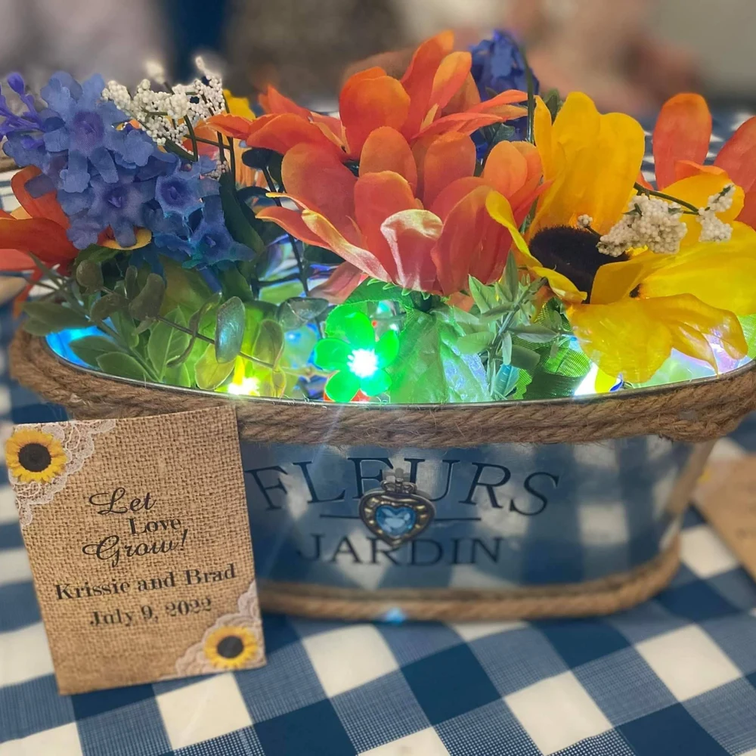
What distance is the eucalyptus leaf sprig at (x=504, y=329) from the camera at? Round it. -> 37 cm
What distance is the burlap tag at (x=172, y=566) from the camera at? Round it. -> 41 cm
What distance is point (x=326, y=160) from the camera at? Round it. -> 36 cm
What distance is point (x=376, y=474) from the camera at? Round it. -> 40 cm
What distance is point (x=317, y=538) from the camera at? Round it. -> 43 cm
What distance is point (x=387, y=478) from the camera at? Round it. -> 40 cm
